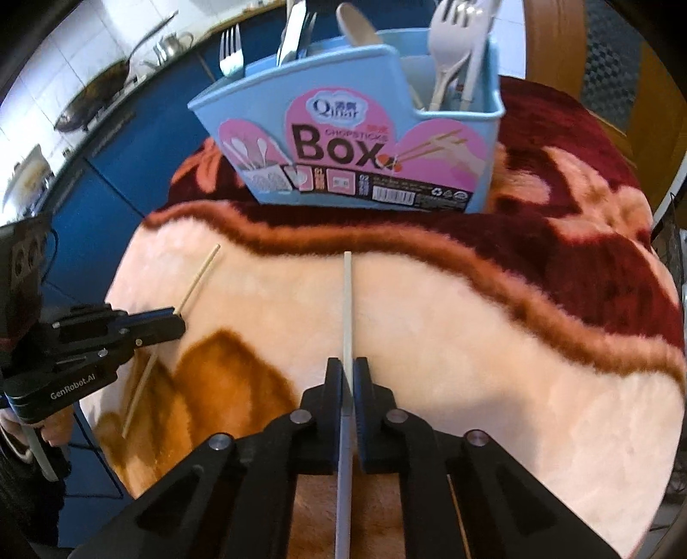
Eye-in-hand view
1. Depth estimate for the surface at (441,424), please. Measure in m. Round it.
0.10
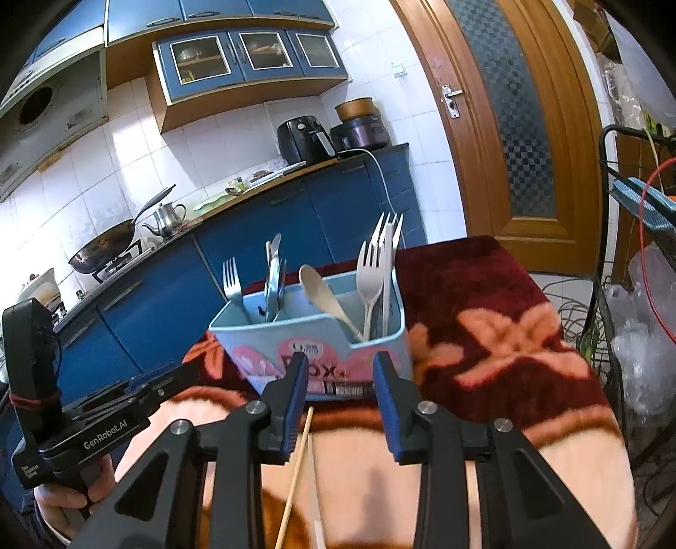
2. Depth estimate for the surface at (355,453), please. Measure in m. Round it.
0.19
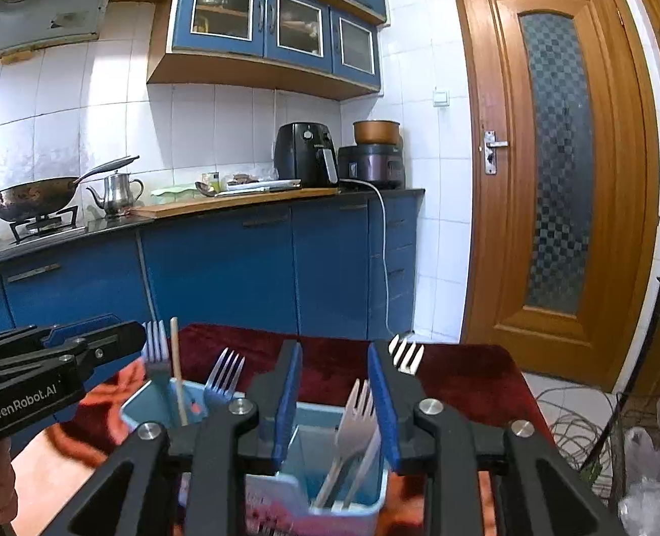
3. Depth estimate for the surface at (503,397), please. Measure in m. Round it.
0.31
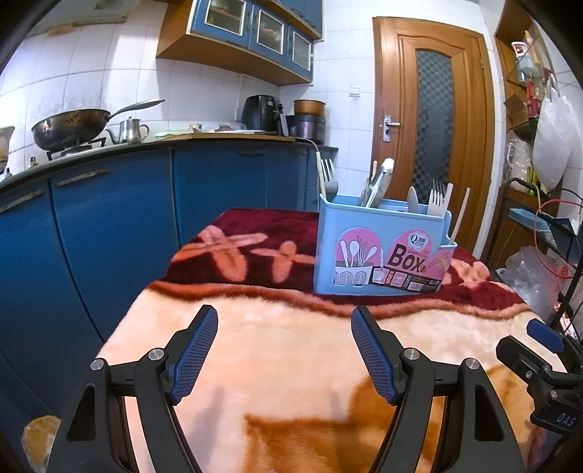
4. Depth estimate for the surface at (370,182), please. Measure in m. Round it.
0.26
